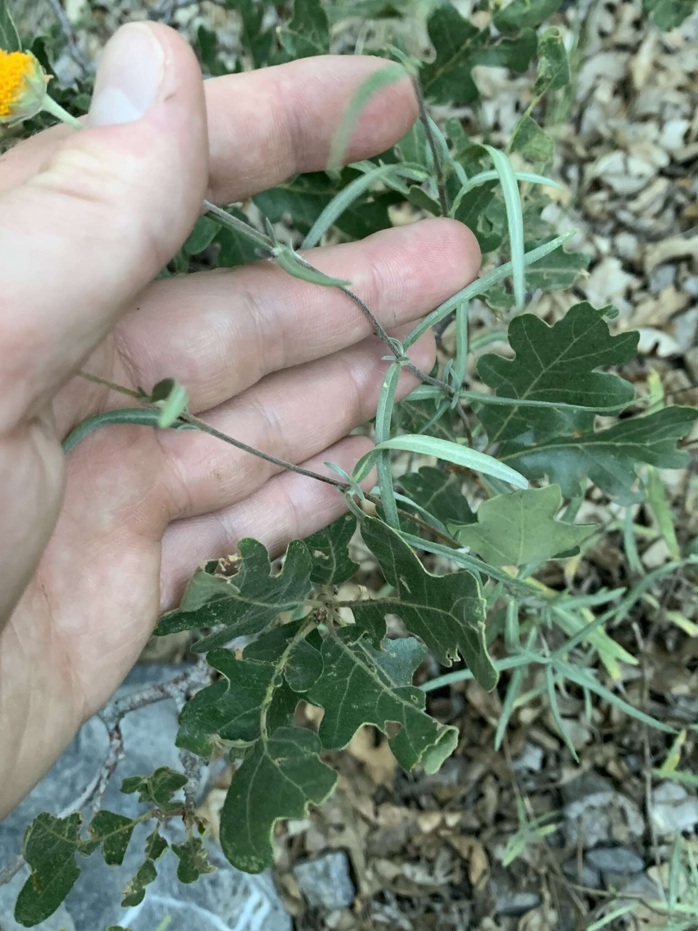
how big is the narrow green leaf at (443, 453) lengthwise
A rough figure will do. Use a full sentence. Physically, the narrow green leaf at (443, 453) is about 3 cm in length.
How far does the hairy stem at (431, 147) lie from the point of view of this shot? A rough figure will do. Use a full sentence. Looking through the camera, the hairy stem at (431, 147) is about 23 cm away.
Estimate, in the real 3D scene, the distance from the narrow green leaf at (443, 453) to the twining vine stem at (271, 458). A rough figure will do. Use a full sentence. From the narrow green leaf at (443, 453) to the twining vine stem at (271, 458) it is 4 cm.
